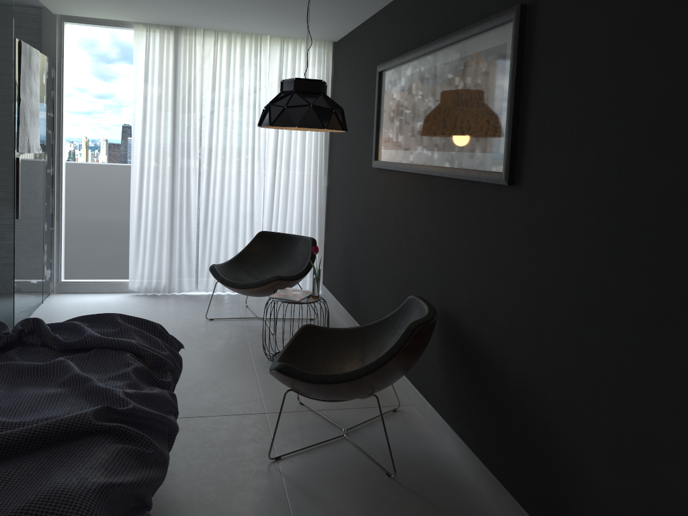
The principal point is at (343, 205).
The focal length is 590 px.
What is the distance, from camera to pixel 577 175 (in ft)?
6.66

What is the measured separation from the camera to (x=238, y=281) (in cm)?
494

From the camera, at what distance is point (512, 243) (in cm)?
243

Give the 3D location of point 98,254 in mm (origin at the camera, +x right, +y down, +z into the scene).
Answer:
(-2304, 462, 5567)

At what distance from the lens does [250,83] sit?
222 inches

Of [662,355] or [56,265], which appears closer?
[662,355]

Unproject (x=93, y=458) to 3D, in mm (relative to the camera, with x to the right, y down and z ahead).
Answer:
(-719, 726, 1700)

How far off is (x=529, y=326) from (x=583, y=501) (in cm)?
61

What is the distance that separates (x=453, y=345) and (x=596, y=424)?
42.8 inches

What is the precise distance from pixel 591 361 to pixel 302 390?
1311 mm

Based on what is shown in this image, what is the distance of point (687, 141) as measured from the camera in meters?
1.58

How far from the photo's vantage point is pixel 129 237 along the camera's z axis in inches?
221

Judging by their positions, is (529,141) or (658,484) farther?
(529,141)

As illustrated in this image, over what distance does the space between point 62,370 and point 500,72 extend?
6.97ft

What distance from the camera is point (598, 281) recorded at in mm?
1907

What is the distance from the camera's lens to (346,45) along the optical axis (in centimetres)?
531

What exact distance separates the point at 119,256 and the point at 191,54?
2.01m

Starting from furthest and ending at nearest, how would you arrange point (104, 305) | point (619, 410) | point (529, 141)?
1. point (104, 305)
2. point (529, 141)
3. point (619, 410)

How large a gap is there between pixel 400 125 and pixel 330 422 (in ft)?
6.05

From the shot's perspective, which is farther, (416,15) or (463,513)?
(416,15)

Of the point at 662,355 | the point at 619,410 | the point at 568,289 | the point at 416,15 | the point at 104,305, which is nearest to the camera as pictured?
the point at 662,355

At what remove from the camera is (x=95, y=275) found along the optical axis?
5.58 m

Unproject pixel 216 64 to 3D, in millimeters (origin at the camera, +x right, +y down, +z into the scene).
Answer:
(-1182, -1301, 5479)
